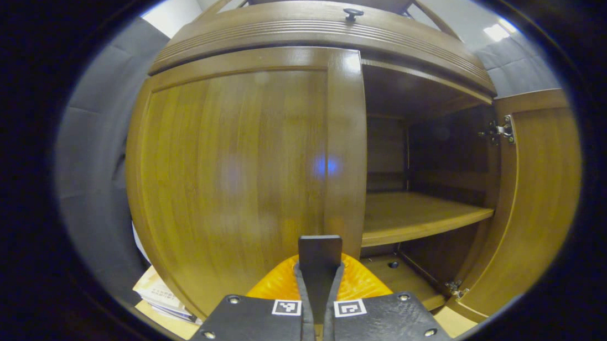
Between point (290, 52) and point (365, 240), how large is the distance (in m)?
0.253

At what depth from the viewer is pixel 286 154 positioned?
0.153 m

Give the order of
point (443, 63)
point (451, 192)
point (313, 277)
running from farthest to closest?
1. point (451, 192)
2. point (443, 63)
3. point (313, 277)

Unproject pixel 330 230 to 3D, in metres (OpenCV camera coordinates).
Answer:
(0.024, 0.063, 0.153)

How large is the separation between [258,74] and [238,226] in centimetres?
17.0

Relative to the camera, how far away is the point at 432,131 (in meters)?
0.383

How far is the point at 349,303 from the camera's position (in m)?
0.061

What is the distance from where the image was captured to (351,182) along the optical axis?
0.507 ft

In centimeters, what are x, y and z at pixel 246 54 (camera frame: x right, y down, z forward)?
(-6.7, -14.5, 14.9)

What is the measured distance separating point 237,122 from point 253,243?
0.130m

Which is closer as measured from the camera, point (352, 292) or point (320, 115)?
point (352, 292)

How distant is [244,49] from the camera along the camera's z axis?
0.512ft

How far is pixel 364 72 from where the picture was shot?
0.189 metres

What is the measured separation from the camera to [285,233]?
0.154 metres

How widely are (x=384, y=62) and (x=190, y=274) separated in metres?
0.393

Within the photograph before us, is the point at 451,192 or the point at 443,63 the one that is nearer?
the point at 443,63

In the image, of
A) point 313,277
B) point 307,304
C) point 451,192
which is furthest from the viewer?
point 451,192

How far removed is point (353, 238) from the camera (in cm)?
15.5

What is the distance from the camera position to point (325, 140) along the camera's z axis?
15.4 cm

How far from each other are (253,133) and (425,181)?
0.497 meters

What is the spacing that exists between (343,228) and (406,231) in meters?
0.102

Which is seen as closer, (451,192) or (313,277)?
(313,277)

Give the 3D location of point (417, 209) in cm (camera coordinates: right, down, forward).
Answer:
(21.8, 8.6, 28.2)
